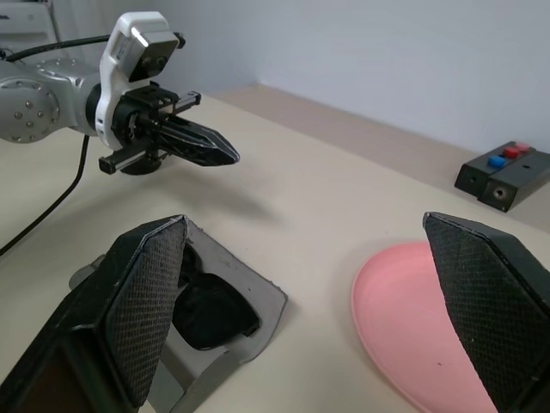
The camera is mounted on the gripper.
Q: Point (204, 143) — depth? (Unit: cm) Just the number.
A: 29
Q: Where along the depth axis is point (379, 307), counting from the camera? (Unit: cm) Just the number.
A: 30
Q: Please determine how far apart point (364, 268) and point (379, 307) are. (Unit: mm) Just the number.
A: 41
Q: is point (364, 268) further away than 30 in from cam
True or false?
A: false
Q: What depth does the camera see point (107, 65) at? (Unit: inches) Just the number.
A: 11
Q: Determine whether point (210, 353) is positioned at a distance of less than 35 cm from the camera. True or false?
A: true
